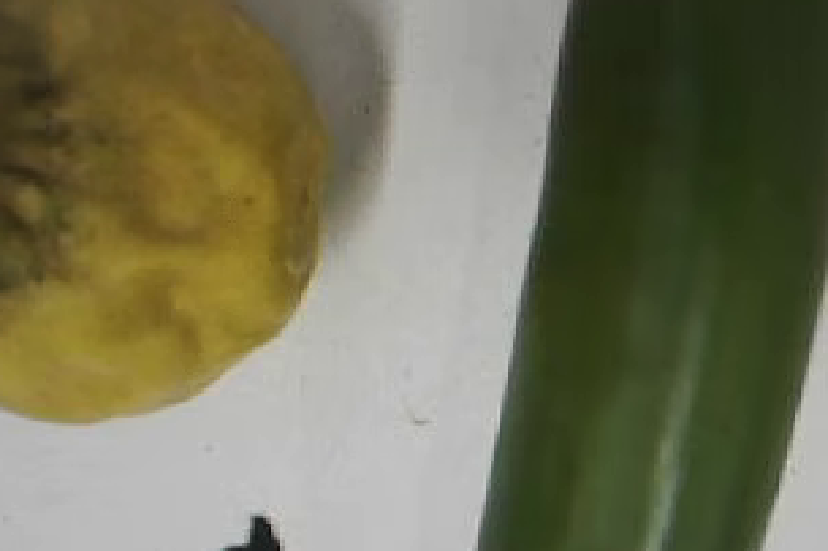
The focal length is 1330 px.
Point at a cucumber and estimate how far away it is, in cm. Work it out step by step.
Pixel: (709, 44)
Edges: (524, 289), (810, 340)
Span in the image = sqrt((810 - 524)^2 + (340 - 289)^2) = 291 px
Real span: about 4.1 cm
Depth = focal length * real span / span in the image = 1330 * 4.1 / 291 = 18.7 cm
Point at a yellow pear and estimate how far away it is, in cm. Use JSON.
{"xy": [44, 137], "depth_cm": 16.6}
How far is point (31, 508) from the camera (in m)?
0.252
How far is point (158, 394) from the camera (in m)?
0.191
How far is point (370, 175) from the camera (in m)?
0.222
